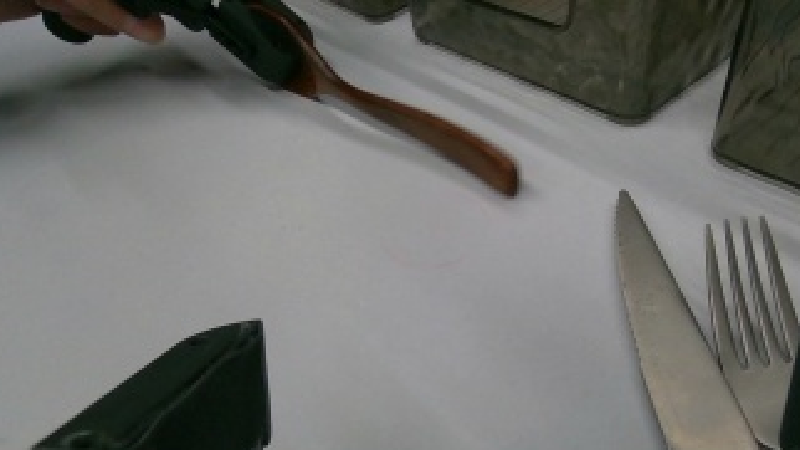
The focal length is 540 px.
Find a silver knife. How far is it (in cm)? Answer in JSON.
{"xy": [709, 436], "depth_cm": 13.3}
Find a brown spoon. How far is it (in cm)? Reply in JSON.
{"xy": [316, 83], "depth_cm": 26.3}
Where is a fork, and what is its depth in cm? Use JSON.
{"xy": [756, 334], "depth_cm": 15.1}
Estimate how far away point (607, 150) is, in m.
0.213
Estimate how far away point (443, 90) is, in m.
0.256
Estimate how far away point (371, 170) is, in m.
0.224
